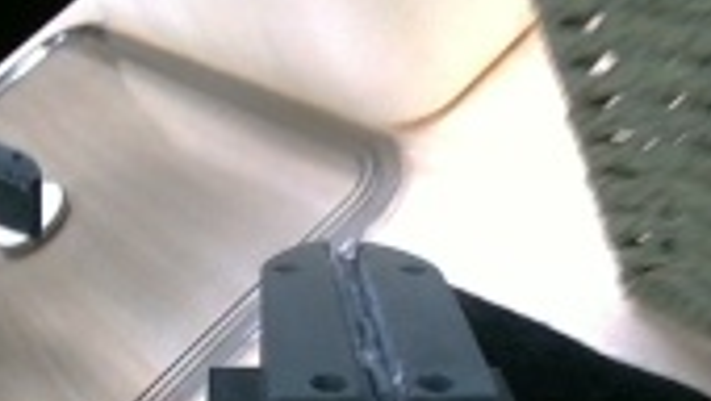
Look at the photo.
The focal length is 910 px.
Q1. How far is it from the surface at x=708, y=39 over to the lid located at x=152, y=265?
A1. 22.0 cm.

Q2. Tell me the distance from the camera to the surface at x=303, y=18.
A2. 29.8 cm.

Q3. Estimate the distance from the camera to the surface at x=658, y=173.
A3. 19.0 cm.

Q4. Report the depth value at the lid located at x=152, y=265.
A4. 32.6 cm.

